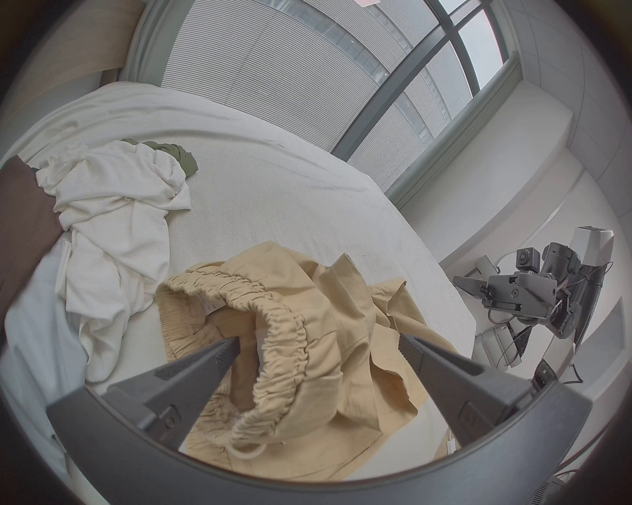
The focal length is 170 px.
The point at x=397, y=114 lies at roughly 42 in from the camera.
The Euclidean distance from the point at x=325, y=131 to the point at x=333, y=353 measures 57 in.
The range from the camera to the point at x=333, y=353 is 4 in.
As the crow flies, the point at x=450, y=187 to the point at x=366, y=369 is 83 in.
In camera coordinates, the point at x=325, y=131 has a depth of 45 in.
